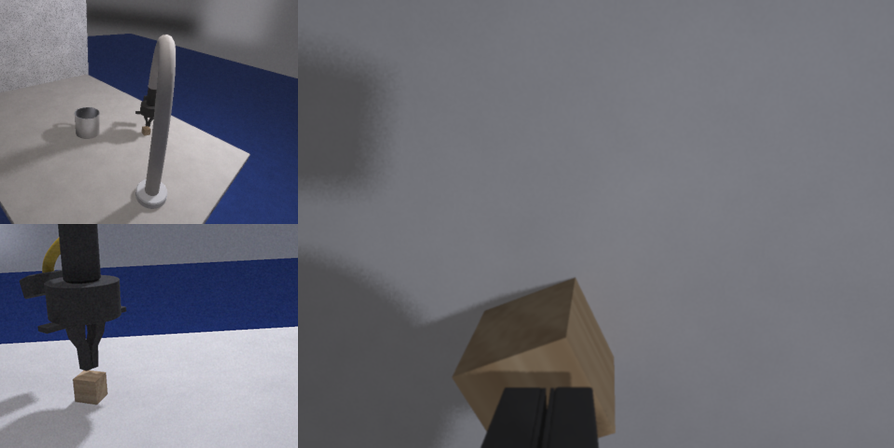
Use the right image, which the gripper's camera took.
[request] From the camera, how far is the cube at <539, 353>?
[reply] 96 mm from the camera.
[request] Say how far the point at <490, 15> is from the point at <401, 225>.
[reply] Roughly 57 mm in a straight line.
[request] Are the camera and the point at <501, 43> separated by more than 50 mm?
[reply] Yes
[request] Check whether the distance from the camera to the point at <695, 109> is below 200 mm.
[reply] Yes
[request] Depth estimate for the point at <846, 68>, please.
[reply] 100 mm or so.
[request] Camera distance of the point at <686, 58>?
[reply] It's about 100 mm away.
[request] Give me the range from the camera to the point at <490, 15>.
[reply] Its depth is about 98 mm.
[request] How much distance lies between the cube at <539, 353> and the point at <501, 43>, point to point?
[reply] About 69 mm.
